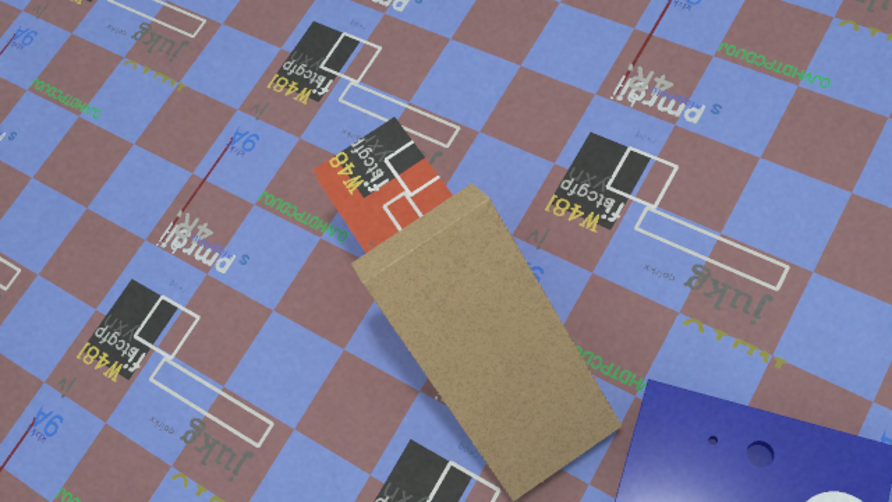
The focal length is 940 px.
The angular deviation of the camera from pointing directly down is 26°.
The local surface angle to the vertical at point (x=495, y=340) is 39°.
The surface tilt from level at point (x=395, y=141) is 0°.
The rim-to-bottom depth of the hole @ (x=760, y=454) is 0.01 meters.
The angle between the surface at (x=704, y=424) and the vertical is 90°.
